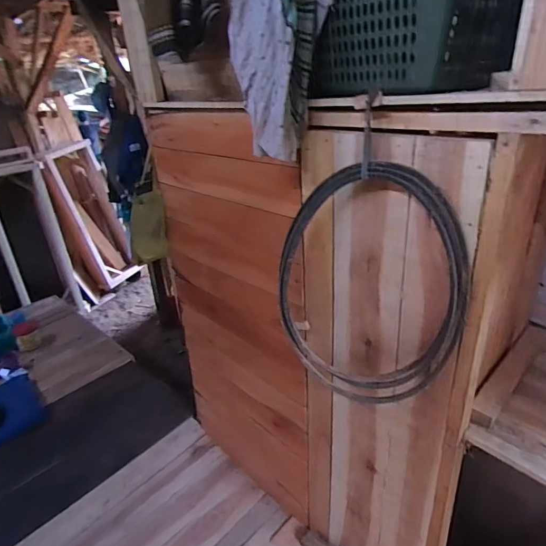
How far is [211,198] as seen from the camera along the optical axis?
1.26m

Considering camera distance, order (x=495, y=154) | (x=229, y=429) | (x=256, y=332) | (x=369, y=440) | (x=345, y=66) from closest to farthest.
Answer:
(x=495, y=154) < (x=345, y=66) < (x=369, y=440) < (x=256, y=332) < (x=229, y=429)

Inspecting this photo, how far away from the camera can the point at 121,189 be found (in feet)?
8.67

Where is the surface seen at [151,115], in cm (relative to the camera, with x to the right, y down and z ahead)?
(-37.3, -48.2, 121.0)

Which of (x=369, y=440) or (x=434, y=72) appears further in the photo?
(x=369, y=440)

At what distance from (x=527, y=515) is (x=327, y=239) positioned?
5.053 ft

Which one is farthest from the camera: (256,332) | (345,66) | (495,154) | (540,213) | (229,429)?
(229,429)

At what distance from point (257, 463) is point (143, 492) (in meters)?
0.53

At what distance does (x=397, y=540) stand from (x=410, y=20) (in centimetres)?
136.3

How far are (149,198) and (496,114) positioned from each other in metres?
1.07

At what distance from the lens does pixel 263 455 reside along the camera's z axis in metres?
1.83

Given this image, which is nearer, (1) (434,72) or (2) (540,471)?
(1) (434,72)

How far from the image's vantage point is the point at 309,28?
77.8cm

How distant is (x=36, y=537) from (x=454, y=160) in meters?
2.06

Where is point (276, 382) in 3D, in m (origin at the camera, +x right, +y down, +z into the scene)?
(0.009, 0.372, 1.400)

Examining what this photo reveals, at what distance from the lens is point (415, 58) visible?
719mm

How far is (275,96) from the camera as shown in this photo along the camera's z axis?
30.79 inches

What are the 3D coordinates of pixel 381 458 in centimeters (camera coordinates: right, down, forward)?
(30.8, 52.8, 119.7)

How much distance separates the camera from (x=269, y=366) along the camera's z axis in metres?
1.38

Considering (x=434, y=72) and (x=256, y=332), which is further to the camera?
(x=256, y=332)

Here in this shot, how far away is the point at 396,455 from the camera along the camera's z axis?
45.25 inches

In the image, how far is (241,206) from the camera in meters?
1.20

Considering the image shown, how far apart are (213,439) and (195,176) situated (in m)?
1.39
